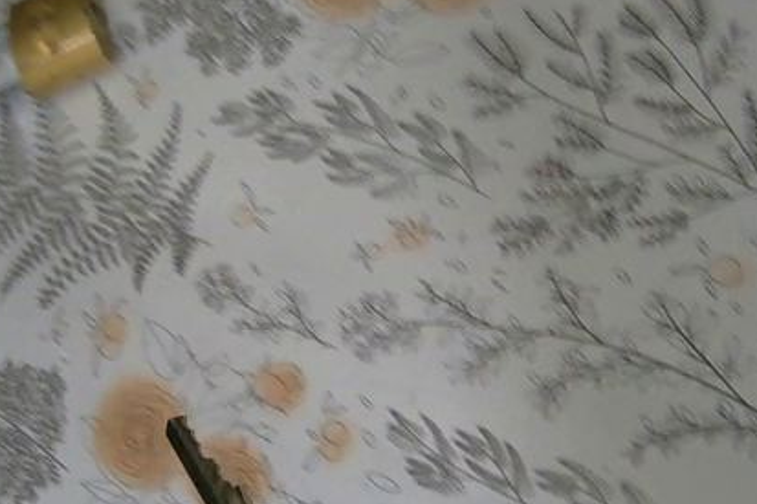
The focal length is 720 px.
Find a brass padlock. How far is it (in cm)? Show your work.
Position in the image: (54, 41)
Edges: (14, 6), (56, 90)
Span in the image = sqrt((56 - 14)**2 + (90 - 6)**2) = 94 px
Actual span ~ 4.2 cm
Depth = focal length * actual span / span in the image = 720 * 4.2 / 94 = 32.2 cm
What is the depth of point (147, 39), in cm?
30.3
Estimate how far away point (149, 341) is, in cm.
27.6
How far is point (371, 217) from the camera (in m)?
0.255
